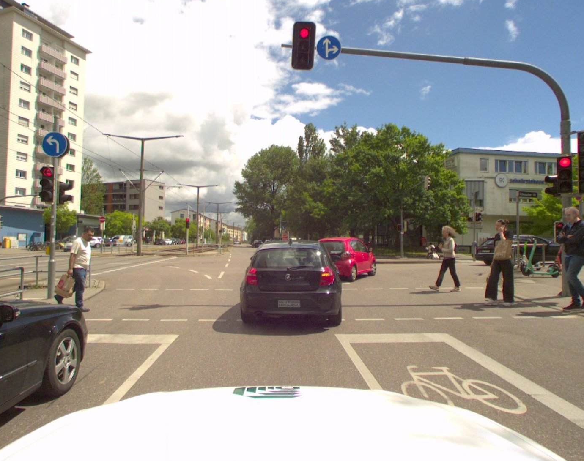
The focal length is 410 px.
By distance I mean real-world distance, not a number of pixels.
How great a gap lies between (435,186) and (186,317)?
33.2 m

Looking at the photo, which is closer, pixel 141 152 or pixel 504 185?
pixel 141 152

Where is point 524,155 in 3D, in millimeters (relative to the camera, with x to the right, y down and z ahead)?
(23966, -7683, 44858)

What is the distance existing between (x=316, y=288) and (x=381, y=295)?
13.3ft

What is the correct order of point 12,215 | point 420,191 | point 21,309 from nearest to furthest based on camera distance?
point 21,309, point 420,191, point 12,215

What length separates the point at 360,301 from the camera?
367 inches

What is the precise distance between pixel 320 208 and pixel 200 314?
37.3 m

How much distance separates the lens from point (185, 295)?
10.1 metres

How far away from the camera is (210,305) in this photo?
28.9 ft

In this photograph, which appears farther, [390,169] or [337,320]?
[390,169]

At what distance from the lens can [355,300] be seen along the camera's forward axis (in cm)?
950

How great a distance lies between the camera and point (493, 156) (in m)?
44.1

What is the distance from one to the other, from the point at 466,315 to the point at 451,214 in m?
29.7

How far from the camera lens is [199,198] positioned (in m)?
62.4

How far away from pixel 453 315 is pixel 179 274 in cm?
1113

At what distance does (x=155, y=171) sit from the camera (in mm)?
32897

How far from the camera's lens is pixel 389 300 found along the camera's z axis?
9506 millimetres

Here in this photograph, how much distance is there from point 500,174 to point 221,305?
4256 cm

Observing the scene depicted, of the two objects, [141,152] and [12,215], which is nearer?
[141,152]

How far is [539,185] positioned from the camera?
45060 mm

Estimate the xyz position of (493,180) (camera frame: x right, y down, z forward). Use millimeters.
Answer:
(20508, -5032, 43979)

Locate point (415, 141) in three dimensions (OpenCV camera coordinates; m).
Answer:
(11.71, -8.48, 40.61)

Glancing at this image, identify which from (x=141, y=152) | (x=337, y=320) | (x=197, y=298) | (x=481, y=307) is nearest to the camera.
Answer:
(x=337, y=320)
